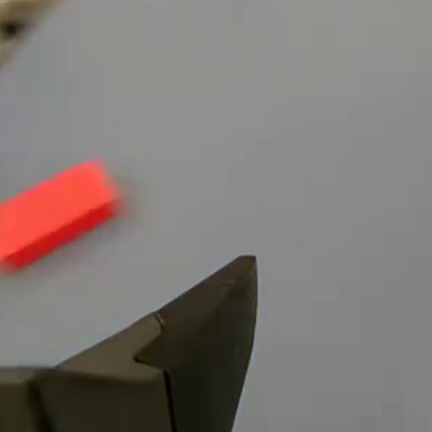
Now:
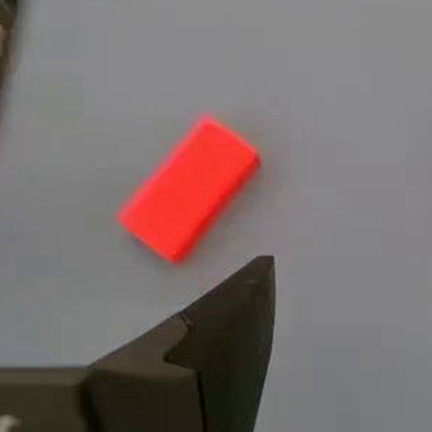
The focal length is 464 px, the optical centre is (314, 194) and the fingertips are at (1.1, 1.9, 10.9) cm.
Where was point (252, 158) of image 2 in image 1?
[112, 198]
